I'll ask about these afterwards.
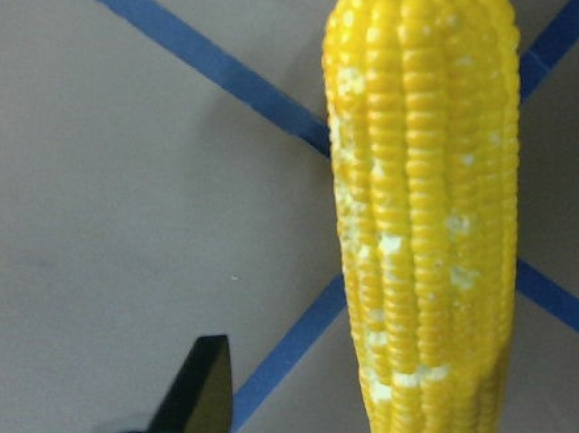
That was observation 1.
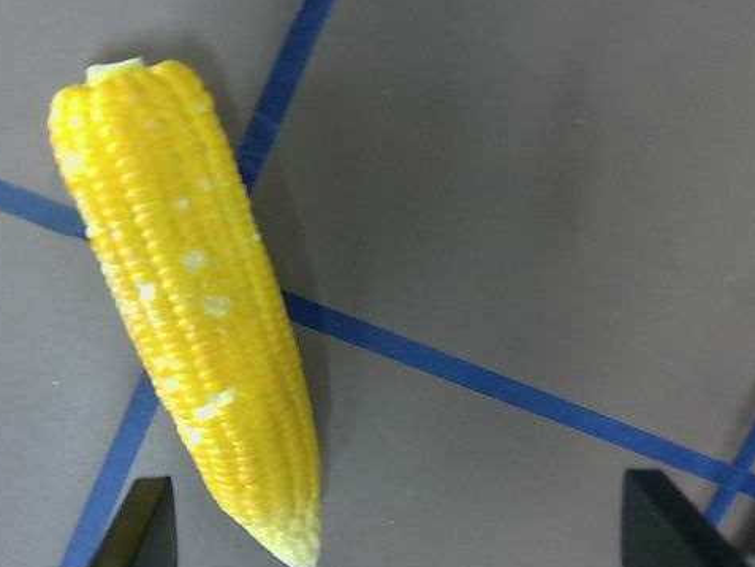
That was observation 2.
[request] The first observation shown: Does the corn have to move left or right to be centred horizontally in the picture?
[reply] Left.
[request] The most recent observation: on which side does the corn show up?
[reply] Left.
